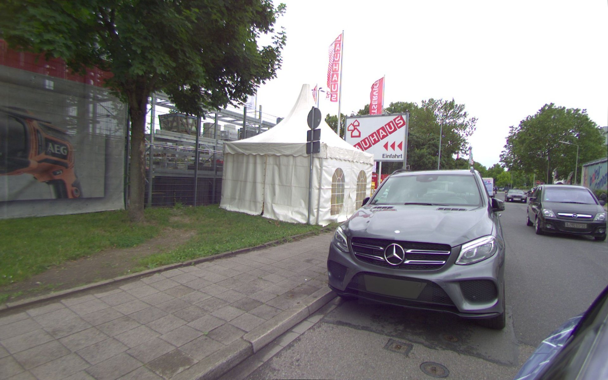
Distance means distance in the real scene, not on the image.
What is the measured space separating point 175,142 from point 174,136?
145 centimetres

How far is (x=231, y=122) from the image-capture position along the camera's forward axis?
14975 mm

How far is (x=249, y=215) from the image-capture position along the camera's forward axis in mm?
9770

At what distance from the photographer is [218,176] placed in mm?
12664

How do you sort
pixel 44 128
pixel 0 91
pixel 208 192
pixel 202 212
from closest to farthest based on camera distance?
pixel 0 91, pixel 44 128, pixel 202 212, pixel 208 192

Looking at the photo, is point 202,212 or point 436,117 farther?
point 436,117

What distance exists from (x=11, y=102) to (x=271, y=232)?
6436 mm

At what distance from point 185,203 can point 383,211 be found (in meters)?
9.40

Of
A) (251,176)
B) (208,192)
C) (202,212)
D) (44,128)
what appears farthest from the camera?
(208,192)

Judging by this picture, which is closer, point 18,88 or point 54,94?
point 18,88

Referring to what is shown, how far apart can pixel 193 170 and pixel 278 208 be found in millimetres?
3997

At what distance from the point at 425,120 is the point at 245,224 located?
63658mm

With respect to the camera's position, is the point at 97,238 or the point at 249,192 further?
the point at 249,192

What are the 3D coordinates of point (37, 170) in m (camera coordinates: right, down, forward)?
(-6.19, -0.37, 7.43)

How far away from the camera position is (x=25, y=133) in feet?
23.6

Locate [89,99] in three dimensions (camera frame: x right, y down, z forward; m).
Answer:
(-5.55, -2.21, 8.29)

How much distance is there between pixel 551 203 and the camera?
9617 millimetres

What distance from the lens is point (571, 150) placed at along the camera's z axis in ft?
236

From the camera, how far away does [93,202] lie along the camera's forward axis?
853 centimetres

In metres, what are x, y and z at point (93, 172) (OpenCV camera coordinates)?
(-5.57, -0.36, 8.49)

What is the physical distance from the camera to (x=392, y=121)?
1980 centimetres

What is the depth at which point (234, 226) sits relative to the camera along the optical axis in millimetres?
7811

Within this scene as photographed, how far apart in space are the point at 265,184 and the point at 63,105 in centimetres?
562
